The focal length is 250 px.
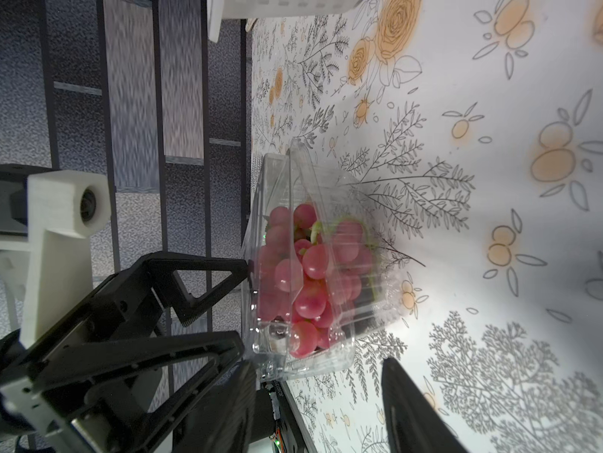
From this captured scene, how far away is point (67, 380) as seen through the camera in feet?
0.357

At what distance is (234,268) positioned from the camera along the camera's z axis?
22.4 cm

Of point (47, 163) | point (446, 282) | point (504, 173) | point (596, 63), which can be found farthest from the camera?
point (47, 163)

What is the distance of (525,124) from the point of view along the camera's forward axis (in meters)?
0.095

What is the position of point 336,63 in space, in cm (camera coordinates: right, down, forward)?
(3.3, -13.7, 22.8)

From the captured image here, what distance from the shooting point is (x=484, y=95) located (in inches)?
4.32

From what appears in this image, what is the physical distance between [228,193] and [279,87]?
0.324m

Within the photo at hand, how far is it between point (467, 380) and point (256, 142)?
0.503 metres

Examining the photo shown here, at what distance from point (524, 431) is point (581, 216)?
0.270 ft

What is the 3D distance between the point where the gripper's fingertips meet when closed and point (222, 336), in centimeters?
6.2

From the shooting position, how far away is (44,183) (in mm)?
130

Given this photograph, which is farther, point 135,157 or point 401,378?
point 135,157

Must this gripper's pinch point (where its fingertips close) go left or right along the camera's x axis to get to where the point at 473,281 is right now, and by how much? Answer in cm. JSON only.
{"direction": "right", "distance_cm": 7.6}

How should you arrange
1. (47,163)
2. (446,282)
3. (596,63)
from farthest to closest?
(47,163)
(446,282)
(596,63)

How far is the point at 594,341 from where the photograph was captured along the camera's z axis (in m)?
0.078

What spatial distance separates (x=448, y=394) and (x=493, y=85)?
0.141 metres

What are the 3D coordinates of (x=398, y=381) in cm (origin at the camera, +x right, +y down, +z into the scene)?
(3.1, 4.6, 7.8)

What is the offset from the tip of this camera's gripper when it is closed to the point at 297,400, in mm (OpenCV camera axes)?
(-9, 166, 244)

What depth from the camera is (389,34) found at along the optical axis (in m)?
0.165

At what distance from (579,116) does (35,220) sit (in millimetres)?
233

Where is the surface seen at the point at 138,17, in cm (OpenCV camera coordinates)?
(-33.1, -39.6, 53.7)

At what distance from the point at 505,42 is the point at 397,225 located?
9.5 centimetres

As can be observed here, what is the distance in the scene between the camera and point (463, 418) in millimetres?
121

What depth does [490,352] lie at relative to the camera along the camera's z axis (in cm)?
10.9

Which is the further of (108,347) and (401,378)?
(108,347)

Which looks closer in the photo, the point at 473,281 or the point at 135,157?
the point at 473,281

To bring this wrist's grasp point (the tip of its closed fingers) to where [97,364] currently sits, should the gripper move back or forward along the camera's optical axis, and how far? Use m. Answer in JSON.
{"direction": "forward", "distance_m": 0.019}
